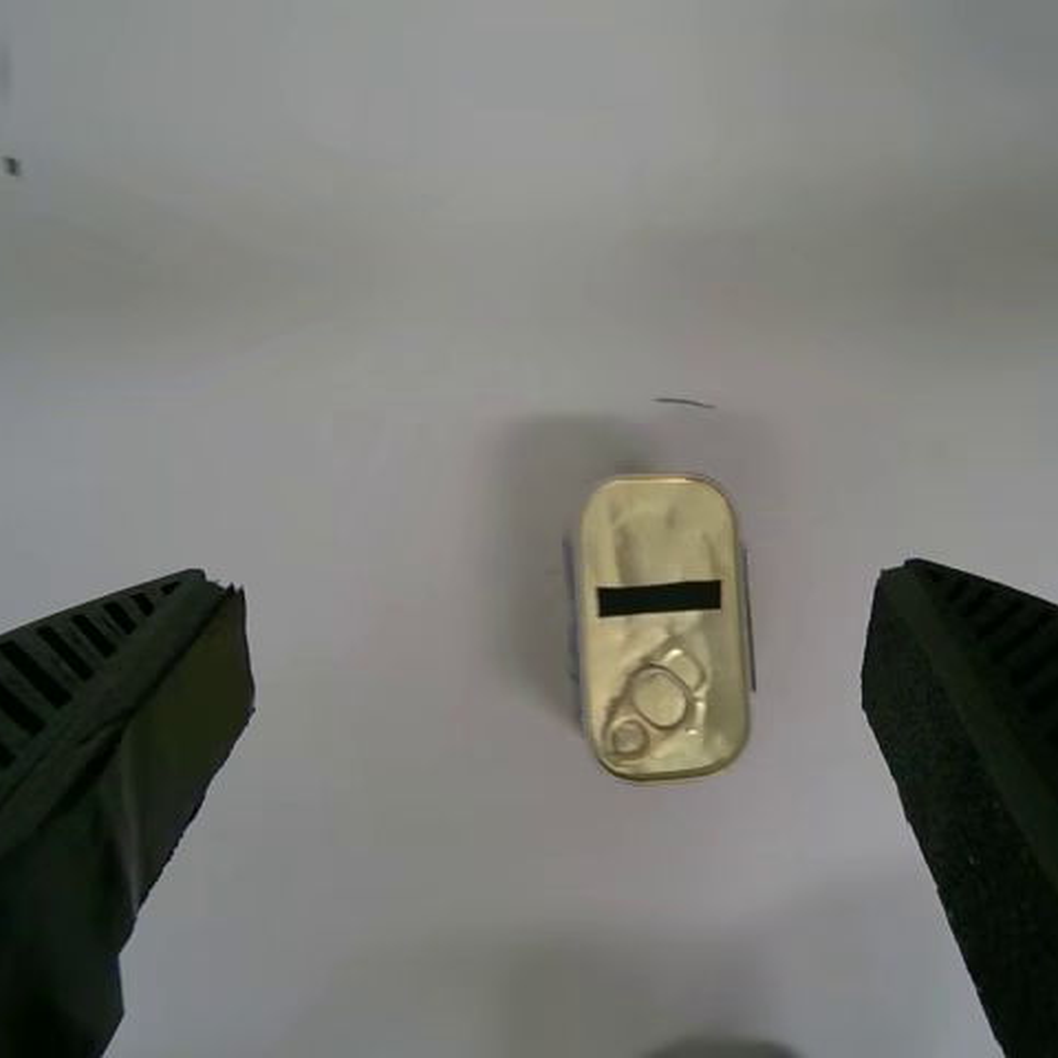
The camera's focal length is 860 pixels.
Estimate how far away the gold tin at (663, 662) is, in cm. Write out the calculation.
True size ≈ 9.6 cm
Edge pixels: (656, 477), (669, 779)
Size in pixels = √((669 − 656)² + (779 − 477)²) = 302 px
Depth = focal length × true size ÷ size in pixels = 860 × 9.6 ÷ 302 = 27.3 cm
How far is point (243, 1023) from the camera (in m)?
0.287
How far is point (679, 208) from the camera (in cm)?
35.4
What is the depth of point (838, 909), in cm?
33.4
